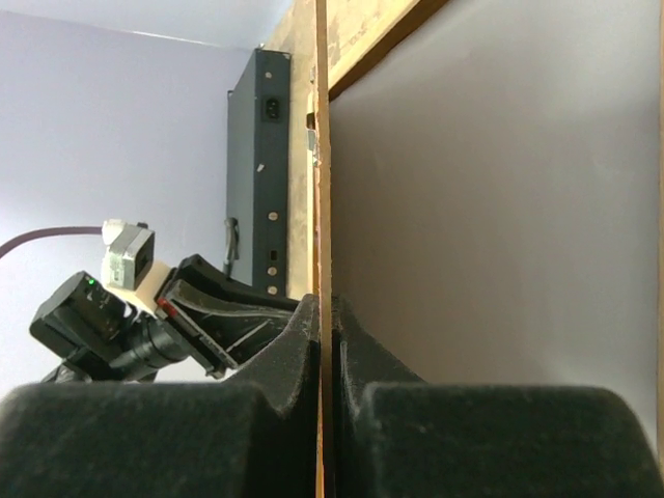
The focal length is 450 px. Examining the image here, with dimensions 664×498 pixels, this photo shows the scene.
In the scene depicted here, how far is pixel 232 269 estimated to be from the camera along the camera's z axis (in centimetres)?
72.3

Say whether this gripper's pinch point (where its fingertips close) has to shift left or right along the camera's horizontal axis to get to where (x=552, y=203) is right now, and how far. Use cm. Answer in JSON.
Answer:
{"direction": "right", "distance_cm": 8.7}

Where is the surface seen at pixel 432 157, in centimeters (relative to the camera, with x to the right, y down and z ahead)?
(5.6, -5.1, 25.3)

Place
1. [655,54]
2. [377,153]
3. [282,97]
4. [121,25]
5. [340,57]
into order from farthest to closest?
1. [121,25]
2. [282,97]
3. [340,57]
4. [377,153]
5. [655,54]

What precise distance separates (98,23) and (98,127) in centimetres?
16.6

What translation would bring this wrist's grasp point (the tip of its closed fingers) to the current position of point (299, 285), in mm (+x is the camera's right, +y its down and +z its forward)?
(-36, 25, 370)

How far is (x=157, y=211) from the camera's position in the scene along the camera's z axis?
81.3cm

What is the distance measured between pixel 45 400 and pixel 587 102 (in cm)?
17.9

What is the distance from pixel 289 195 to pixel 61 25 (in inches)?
21.07

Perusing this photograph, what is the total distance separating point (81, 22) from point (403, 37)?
68.8 centimetres

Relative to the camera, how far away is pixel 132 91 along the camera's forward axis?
2.581 feet

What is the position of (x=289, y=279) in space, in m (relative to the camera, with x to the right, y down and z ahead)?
(-0.052, 0.038, 0.559)

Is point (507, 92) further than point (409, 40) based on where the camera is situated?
No

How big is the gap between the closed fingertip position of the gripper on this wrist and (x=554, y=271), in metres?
0.091

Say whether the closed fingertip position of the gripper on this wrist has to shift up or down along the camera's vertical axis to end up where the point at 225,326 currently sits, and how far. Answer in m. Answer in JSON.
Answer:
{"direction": "down", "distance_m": 0.052}

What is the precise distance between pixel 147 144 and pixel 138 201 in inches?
4.04

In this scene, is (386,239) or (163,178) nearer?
(386,239)

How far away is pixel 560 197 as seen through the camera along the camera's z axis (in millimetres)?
170

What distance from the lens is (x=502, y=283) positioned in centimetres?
19.9

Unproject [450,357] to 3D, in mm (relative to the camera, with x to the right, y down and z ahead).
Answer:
(63, 57, 237)

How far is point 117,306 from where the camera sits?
0.419 metres

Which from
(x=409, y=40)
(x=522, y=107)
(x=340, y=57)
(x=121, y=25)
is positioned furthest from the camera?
(x=121, y=25)

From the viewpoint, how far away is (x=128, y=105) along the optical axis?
0.785 meters

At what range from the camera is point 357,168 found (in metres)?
0.354

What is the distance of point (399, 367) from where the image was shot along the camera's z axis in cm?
8.6

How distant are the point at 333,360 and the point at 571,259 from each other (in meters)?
0.116
